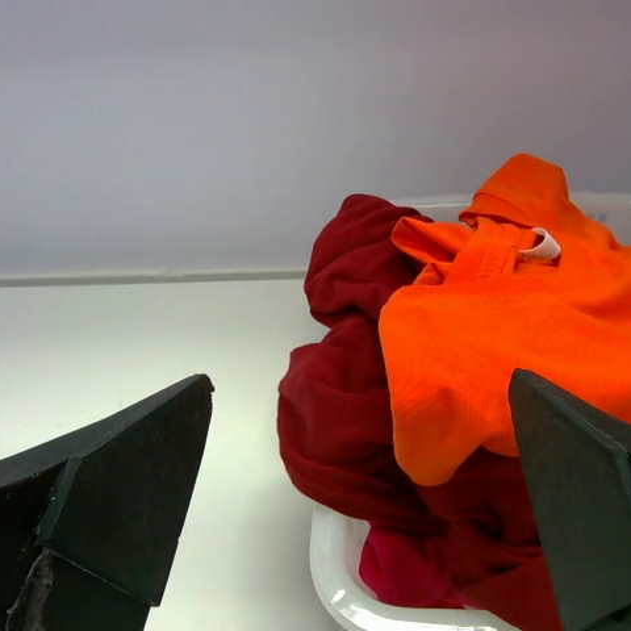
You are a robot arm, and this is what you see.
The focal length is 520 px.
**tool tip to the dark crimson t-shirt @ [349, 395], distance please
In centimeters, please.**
8.2 cm in a straight line.

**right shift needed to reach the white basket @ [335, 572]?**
no

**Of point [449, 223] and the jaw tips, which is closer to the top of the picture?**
Point [449, 223] is closer to the top edge than the jaw tips.

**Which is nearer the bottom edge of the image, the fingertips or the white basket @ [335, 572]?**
The white basket @ [335, 572] is nearer the bottom of the image than the fingertips.

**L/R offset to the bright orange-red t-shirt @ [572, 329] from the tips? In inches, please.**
That's 3.4 in right.

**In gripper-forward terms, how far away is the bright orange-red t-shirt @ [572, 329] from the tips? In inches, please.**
Around 2.0 in forward.

